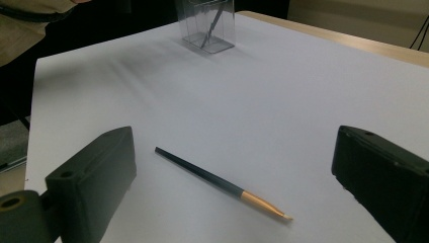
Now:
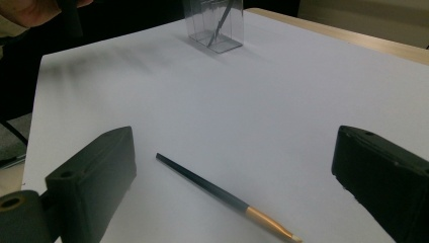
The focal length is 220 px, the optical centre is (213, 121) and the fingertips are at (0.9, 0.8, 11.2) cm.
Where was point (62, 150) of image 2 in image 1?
[62, 149]
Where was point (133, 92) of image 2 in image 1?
[129, 92]
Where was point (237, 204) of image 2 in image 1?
[233, 189]
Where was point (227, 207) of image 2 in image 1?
[224, 193]
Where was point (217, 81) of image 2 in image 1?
[210, 80]
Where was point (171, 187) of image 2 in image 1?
[171, 178]
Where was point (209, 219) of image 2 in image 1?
[208, 204]
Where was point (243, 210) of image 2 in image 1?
[238, 194]
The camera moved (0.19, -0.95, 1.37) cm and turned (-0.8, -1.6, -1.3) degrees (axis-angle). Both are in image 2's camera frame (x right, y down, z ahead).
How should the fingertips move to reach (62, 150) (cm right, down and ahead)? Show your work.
In image 1: (62, 149)
Lens distortion: small
Corrected for the turn = (62, 149) rotated by (0.8, 1.6, 1.3) degrees = (71, 142)
Disparity in x = 71 - 62 = 9 px, too small to triangulate
Depth by eye ≈ 24.9 cm
Right of the camera ≈ -17.3 cm
Down from the camera ≈ 3.3 cm
From the fingertips = (right, down, depth) - fingertips = (-17.3, 3.3, 24.9) - (0.9, 0.8, 11.2) = (-18.2, 2.5, 13.7) cm
If I closed now, would that point be between the fingertips? no
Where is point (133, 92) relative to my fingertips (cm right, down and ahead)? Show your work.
In image 1: (129, 92)
Lens distortion: small
Corrected for the turn = (129, 92) rotated by (0.8, 1.6, 1.3) degrees = (137, 87)
Disparity in y = 87 - 92 = -5 px, too small to triangulate
Depth by eye ≈ 32.8 cm
Right of the camera = (x - centre x) · depth / focal length = (133 - 213) · 32.8 / 220 = -11.9 cm
Down from the camera = (y - centre y) · depth / focal length = (92 - 121) · 32.8 / 220 = -4.3 cm
From the fingertips = (right, down, depth) - fingertips = (-11.9, -4.3, 32.8) - (0.9, 0.8, 11.2) = (-12.8, -5.1, 21.6) cm
If I closed now, would that point be between the fingertips? no
